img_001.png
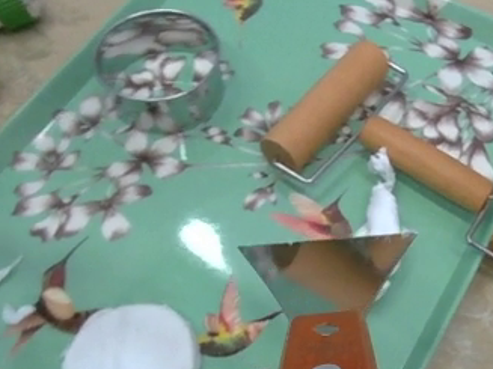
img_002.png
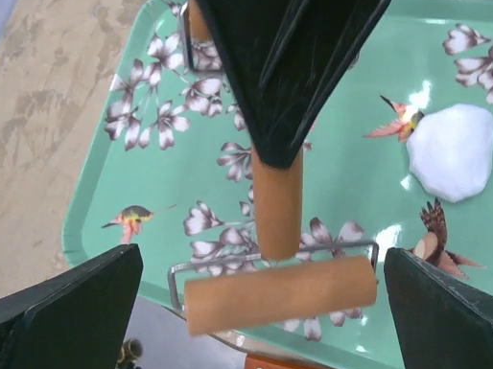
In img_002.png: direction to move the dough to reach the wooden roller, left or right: left
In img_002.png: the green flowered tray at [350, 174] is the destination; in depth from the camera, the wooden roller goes farther
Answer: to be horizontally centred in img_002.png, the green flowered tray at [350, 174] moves left.
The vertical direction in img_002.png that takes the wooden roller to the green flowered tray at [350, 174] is up.
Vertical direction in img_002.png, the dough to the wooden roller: down.
